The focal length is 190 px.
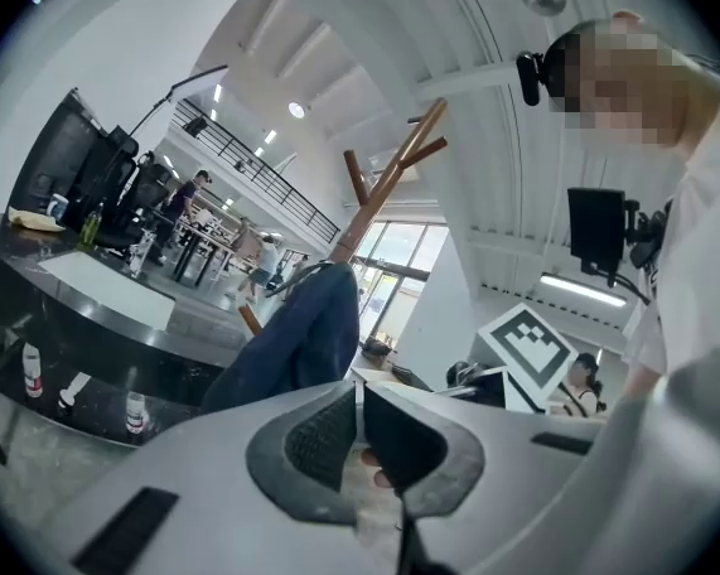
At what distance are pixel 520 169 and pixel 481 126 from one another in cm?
51.9

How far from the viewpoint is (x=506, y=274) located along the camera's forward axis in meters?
2.805

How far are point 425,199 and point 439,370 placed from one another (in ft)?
13.776

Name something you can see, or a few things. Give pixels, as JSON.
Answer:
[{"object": "cap", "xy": [294, 341]}]

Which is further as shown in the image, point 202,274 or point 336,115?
point 336,115

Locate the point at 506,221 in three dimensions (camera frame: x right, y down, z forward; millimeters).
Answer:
(1772, -799, 1904)

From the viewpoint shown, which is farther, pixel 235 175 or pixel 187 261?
pixel 235 175

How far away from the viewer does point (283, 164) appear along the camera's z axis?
4643 millimetres

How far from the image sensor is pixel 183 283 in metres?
2.119

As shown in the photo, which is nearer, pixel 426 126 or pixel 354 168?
pixel 354 168

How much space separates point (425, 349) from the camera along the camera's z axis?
381.6 centimetres

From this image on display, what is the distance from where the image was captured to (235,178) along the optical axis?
3.980 meters

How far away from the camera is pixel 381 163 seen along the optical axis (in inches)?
182.88

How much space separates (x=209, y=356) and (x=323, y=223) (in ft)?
20.314

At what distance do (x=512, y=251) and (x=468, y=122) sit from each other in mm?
1607

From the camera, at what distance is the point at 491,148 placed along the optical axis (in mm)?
1264

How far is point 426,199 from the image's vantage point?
4.667 meters

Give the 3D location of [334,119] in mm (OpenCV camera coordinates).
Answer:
(-636, -4254, 3840)
